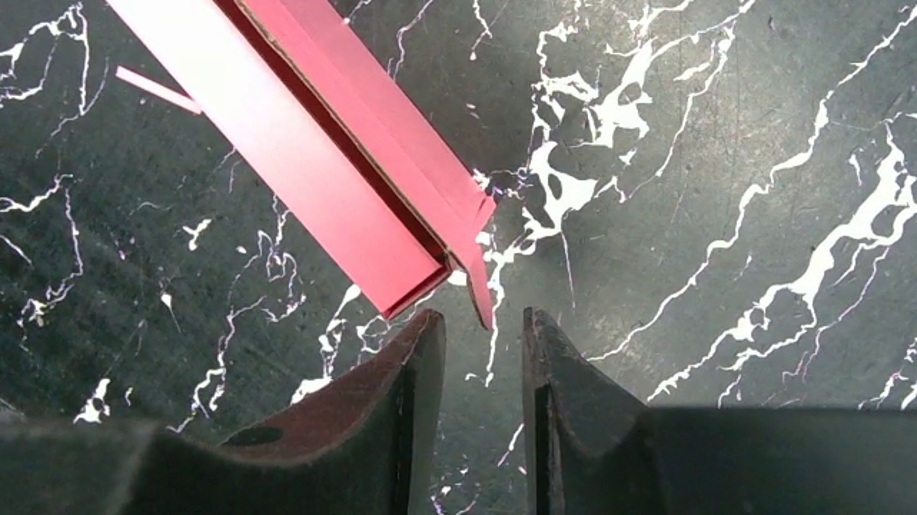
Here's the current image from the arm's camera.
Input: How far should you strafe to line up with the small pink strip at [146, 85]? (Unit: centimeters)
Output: From here, 13.1 centimeters left.
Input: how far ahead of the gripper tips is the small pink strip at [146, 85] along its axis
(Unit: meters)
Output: 0.120 meters more.
